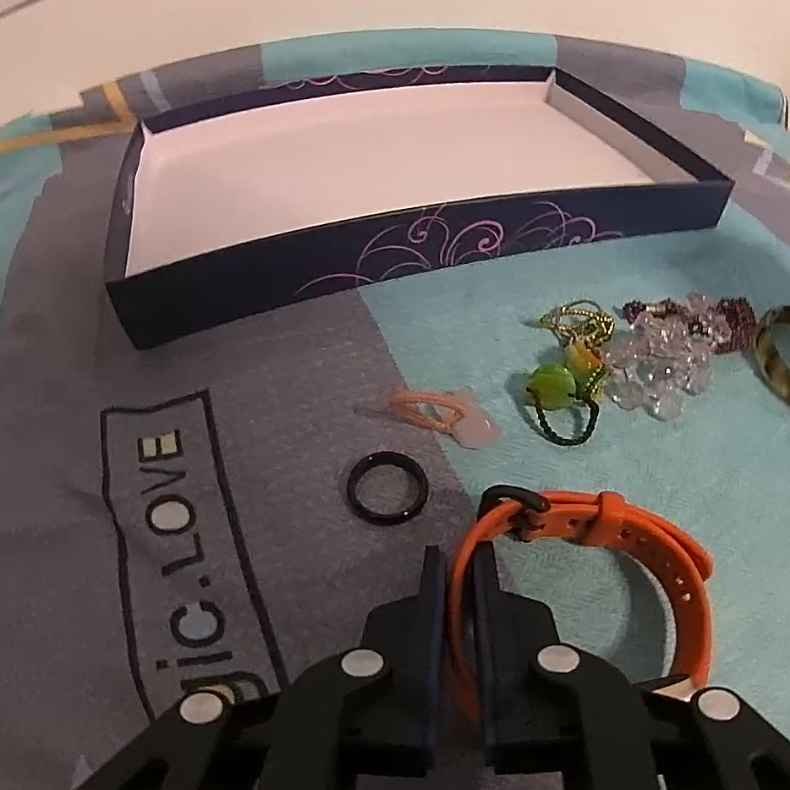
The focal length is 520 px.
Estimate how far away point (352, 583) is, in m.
0.126
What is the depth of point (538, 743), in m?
0.061
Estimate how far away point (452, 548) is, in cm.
13.5
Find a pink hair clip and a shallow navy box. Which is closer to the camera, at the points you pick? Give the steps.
Pink hair clip: at (456, 414), depth ≈ 16.0 cm
Shallow navy box: at (263, 200), depth ≈ 22.4 cm
Depths: 16.0 < 22.4
Closer: pink hair clip
